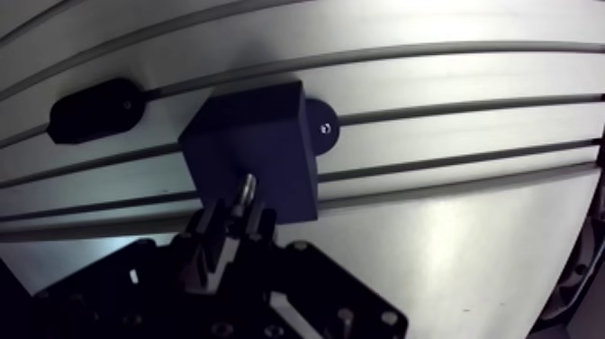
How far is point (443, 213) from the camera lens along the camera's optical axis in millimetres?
301

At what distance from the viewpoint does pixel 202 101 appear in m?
0.257

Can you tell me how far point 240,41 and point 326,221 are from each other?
0.172m

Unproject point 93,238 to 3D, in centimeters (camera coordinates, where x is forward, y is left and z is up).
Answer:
(33.0, 22.8, -6.6)

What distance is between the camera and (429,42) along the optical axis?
0.227 m

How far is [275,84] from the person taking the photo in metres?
0.248

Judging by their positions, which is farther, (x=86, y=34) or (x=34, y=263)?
(x=34, y=263)

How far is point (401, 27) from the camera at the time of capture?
0.222m

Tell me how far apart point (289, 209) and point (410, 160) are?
0.121m

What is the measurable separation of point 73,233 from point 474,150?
0.432m

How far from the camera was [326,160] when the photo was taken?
28.4 centimetres

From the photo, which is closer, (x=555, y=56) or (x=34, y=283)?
(x=555, y=56)

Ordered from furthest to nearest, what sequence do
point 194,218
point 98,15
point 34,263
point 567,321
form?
point 567,321, point 34,263, point 98,15, point 194,218

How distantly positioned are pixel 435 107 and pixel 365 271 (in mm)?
182

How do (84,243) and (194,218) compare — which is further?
(84,243)

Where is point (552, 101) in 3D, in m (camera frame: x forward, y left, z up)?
(0.245, -0.230, 0.070)

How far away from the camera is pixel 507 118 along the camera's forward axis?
0.255 m

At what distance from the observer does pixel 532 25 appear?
0.209m

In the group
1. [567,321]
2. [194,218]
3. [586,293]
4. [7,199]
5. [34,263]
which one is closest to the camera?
[194,218]

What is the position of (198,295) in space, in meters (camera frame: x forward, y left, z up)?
(0.100, 0.031, -0.036)

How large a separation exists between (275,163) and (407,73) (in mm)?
123

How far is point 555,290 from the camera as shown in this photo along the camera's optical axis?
0.382m

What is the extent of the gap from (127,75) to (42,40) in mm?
97
